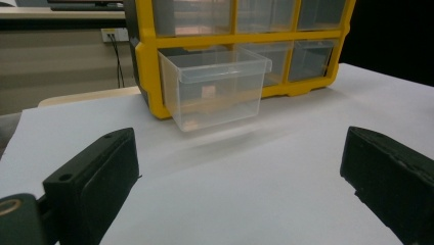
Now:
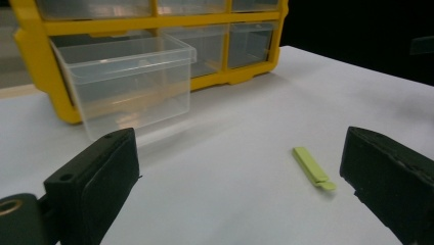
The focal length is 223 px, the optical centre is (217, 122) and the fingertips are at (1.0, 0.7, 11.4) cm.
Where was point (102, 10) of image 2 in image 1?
[195, 29]
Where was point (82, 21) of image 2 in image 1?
[181, 38]
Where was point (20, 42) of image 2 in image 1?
[140, 52]
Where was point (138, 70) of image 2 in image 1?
[226, 75]
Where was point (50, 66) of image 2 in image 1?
[155, 72]
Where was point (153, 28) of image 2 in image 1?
[230, 43]
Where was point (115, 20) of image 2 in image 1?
[203, 37]
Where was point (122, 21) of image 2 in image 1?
[208, 38]
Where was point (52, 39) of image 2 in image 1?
[159, 50]
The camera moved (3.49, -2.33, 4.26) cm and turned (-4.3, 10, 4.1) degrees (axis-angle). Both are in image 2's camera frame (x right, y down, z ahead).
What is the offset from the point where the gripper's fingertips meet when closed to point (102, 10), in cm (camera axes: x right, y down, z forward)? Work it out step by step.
Match in image 1: (195, 29)
Lens distortion: small
Without the rotation = (195, 29) rotated by (4.3, -10, -4.1) degrees = (145, 8)
Disparity in x = 145 - 102 = 43 px
Pixels from centre = 145 - 217 = -72 px
Depth = (focal length * move right - pixels from centre * move ahead) / disparity = (223 * 3.49 - (-72) * 4.26) / 43 = (778.27 - (-306.72)) / 43 = 1084.99 / 43 = 25.2 cm
Right of the camera ≈ -13.1 cm
Down from the camera ≈ -12.9 cm
Offset = (right, down, depth) - fingertips = (-13.1, -12.9, 25.2) - (1.0, 0.7, 11.4) = (-14.1, -13.6, 13.8) cm
Would closing now pinch that exact spot? no
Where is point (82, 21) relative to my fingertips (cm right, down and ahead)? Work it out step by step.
Match in image 1: (181, 38)
Lens distortion: small
Without the rotation = (181, 38) rotated by (4.3, -10, -4.1) degrees = (130, 18)
Disparity in x = 130 - 82 = 48 px
Pixels from centre = 130 - 217 = -87 px
Depth = (focal length * move right - pixels from centre * move ahead) / disparity = (223 * 3.49 - (-87) * 4.26) / 48 = (778.27 - (-370.62)) / 48 = 1148.89 / 48 = 23.9 cm
Right of the camera ≈ -14.6 cm
Down from the camera ≈ -11.0 cm
Offset = (right, down, depth) - fingertips = (-14.6, -11.0, 23.9) - (1.0, 0.7, 11.4) = (-15.6, -11.7, 12.5) cm
Would closing now pinch that exact spot? no
